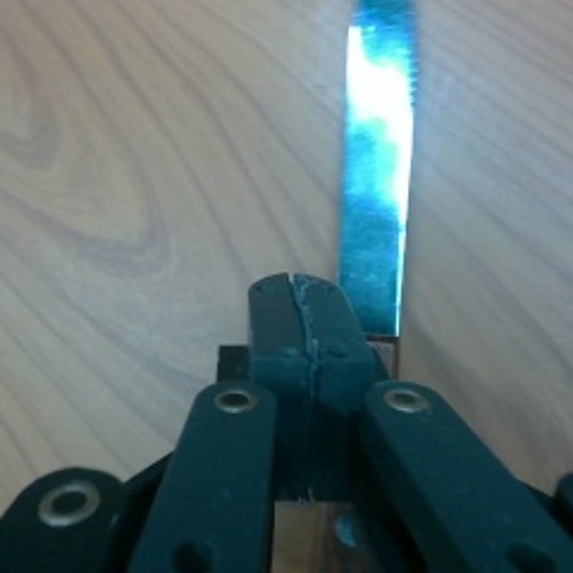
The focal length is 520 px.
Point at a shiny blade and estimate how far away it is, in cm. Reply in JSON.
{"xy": [380, 37], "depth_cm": 12.8}
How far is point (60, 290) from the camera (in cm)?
13.6
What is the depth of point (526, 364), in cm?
10.5
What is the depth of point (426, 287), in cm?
11.3
